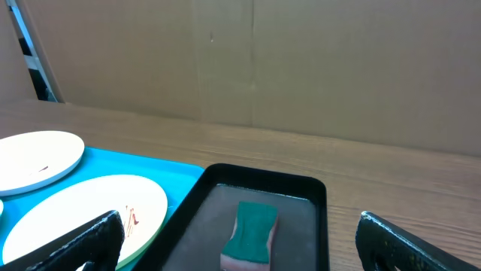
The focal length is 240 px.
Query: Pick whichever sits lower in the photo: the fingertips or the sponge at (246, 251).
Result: the sponge at (246, 251)
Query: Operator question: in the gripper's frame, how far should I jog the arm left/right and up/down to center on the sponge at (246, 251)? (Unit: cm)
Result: 0.8 cm right and 15.8 cm down
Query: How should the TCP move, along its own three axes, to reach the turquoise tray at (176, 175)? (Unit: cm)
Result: 11.5 cm left, 18.1 cm down and 30.0 cm forward
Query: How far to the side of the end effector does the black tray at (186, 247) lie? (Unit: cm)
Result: 6.6 cm left
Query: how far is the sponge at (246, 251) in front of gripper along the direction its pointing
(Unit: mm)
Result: 119 mm
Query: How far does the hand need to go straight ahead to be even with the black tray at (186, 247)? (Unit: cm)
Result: 14.6 cm
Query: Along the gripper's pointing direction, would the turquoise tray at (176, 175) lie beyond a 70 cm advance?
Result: no
